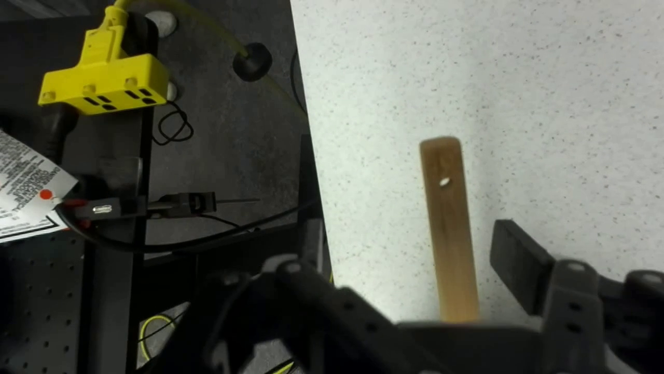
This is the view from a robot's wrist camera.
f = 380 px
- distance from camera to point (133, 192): 352 millimeters
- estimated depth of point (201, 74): 1292 millimeters
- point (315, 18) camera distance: 308 millimeters
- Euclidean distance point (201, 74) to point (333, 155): 1144 millimeters
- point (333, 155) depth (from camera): 302 millimeters
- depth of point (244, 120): 1246 millimeters
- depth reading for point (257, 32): 1267 millimeters
